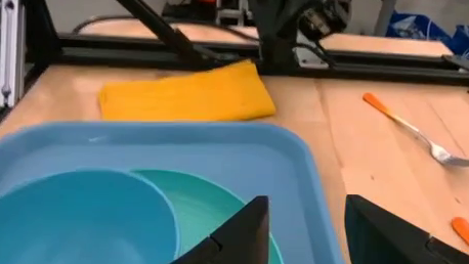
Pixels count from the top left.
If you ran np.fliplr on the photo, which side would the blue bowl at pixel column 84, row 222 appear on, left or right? right
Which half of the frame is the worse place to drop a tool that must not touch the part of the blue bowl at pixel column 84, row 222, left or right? left
